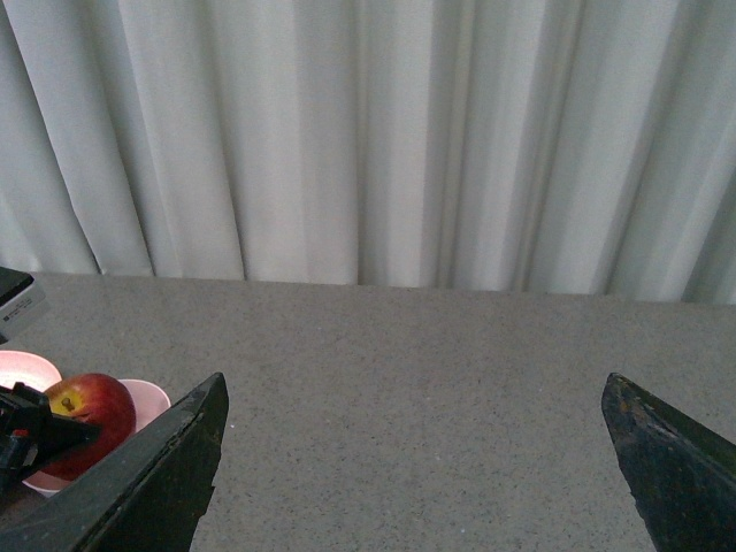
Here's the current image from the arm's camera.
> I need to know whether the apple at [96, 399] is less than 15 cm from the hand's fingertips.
No.
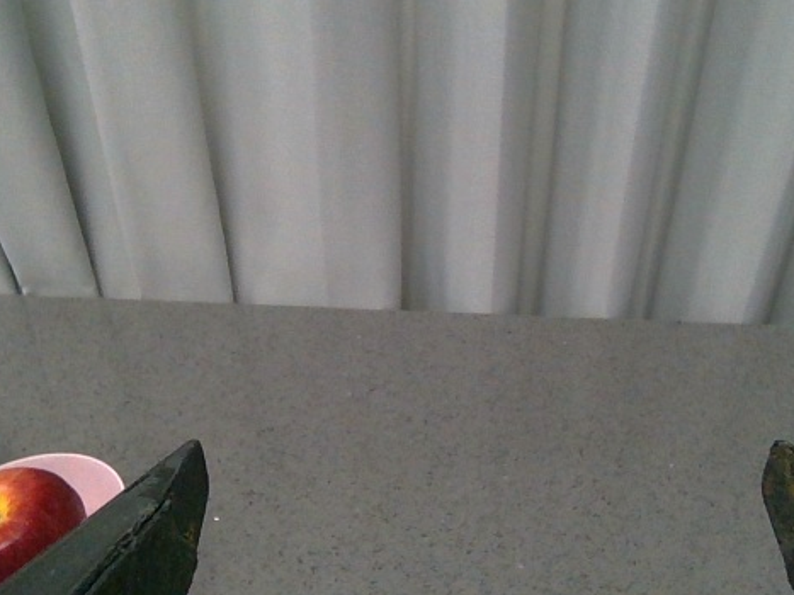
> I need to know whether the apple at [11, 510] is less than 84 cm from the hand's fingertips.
Yes.
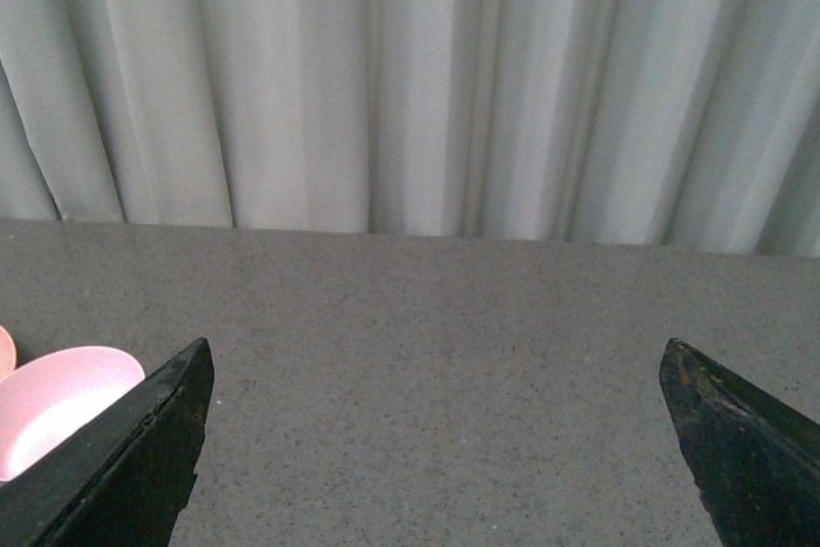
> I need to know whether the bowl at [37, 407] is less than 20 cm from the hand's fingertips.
No.
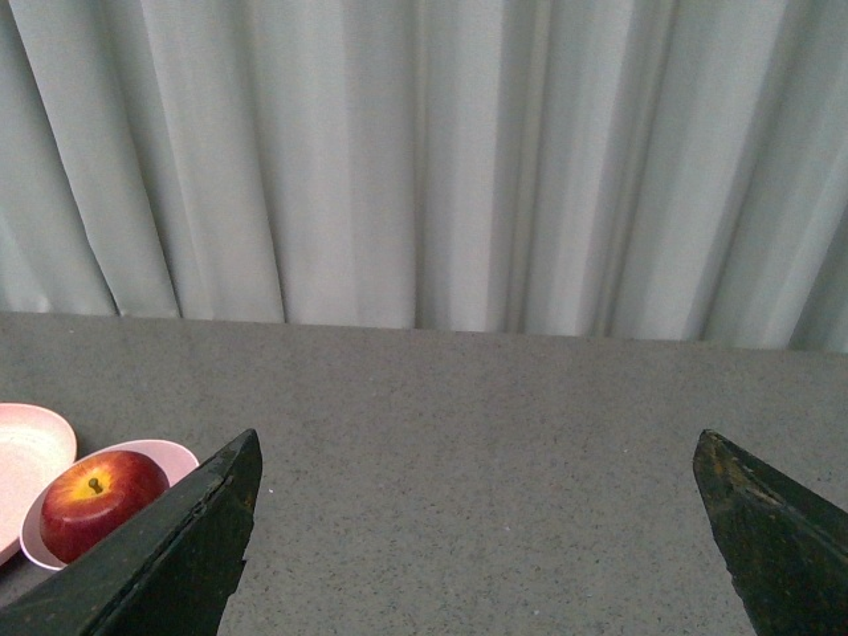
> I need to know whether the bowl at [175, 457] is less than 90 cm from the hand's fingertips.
Yes.
